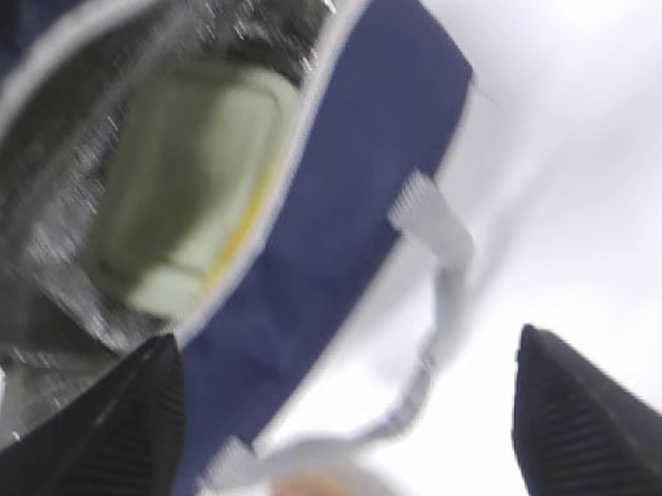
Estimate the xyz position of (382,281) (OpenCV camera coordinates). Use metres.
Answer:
(0.031, 0.020, 0.383)

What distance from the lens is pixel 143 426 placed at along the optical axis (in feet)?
0.326

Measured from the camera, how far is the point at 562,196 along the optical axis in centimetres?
36.8

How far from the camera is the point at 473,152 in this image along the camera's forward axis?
38.1 cm

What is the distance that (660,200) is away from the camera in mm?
357

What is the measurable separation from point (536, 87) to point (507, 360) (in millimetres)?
164

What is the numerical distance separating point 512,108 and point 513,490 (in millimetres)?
221

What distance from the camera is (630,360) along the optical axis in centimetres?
35.0

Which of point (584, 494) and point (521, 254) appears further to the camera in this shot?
point (521, 254)

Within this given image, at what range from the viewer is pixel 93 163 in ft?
1.131

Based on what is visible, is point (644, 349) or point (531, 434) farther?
point (644, 349)

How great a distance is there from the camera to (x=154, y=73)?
1.133ft

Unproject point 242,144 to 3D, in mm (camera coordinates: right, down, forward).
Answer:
(-45, -53, 327)

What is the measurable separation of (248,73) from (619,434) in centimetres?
29.0

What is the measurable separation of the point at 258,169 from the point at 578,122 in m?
0.192

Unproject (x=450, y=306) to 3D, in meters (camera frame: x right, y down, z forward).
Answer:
(0.070, 0.034, 0.373)

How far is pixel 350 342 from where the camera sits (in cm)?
38.2

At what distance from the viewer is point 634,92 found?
0.369 meters

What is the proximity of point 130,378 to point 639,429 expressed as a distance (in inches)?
2.87

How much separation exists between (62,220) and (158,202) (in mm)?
54

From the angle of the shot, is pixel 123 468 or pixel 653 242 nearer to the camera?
pixel 123 468
